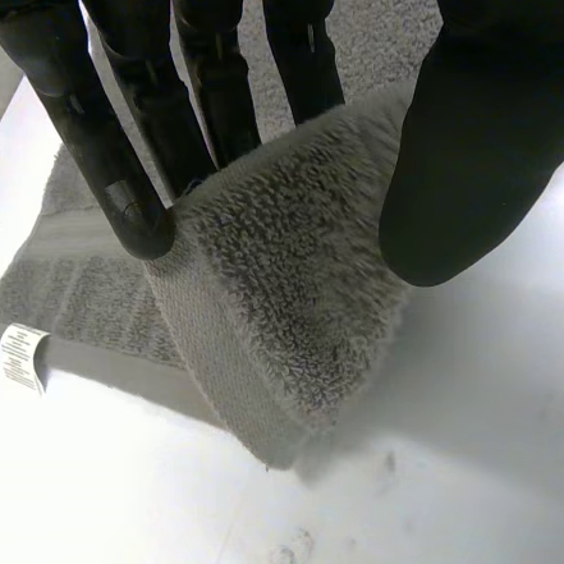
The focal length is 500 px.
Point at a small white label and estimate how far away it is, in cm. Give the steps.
Pixel: (21, 340)
Edges: (19, 383), (24, 326)
Apparent size = √((24 − 19)² + (383 − 326)²) = 57 px
True size ≈ 3.7 cm
Depth = focal length × true size / apparent size = 500 × 3.7 / 57 = 32.5 cm
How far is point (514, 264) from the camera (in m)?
0.168
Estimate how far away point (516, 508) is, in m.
0.141
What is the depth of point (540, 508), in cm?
13.8
